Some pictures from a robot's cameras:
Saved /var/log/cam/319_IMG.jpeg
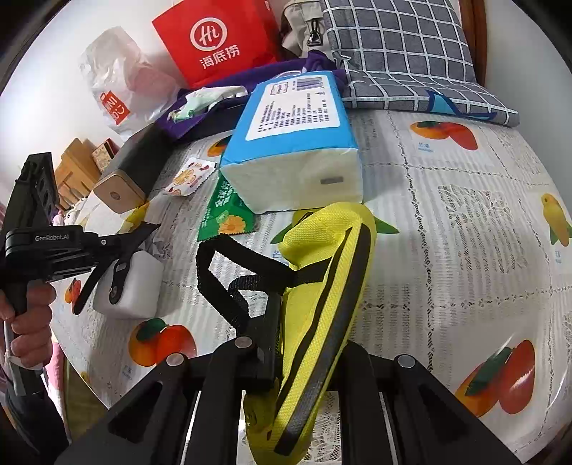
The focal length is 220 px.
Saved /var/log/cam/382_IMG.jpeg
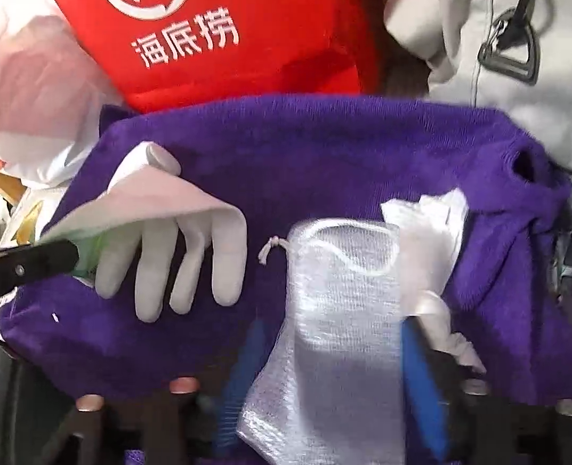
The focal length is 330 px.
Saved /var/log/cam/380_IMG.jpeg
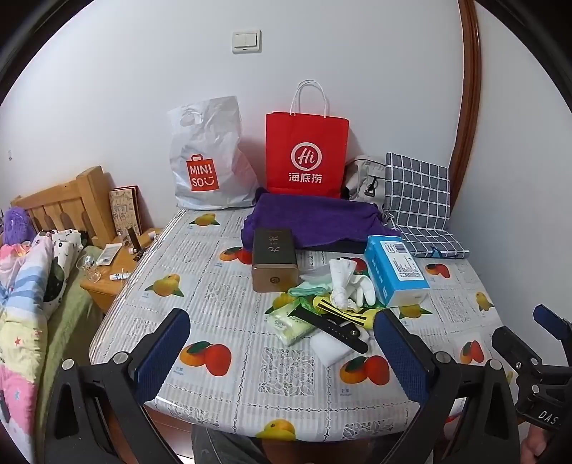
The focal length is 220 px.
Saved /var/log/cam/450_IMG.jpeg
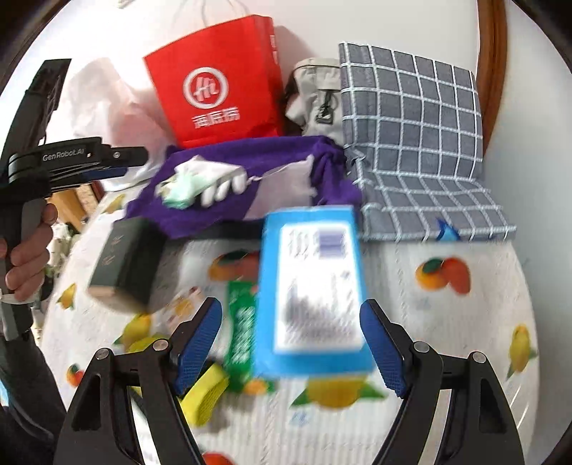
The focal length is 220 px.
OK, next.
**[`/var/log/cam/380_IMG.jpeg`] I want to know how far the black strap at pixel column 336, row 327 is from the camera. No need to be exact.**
Maybe 31 cm.

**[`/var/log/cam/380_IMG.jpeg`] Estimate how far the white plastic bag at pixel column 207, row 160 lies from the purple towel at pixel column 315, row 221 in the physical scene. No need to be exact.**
Just about 32 cm.

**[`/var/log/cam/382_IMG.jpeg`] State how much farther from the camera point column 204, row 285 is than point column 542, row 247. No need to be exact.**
Point column 204, row 285 is farther by 7 cm.

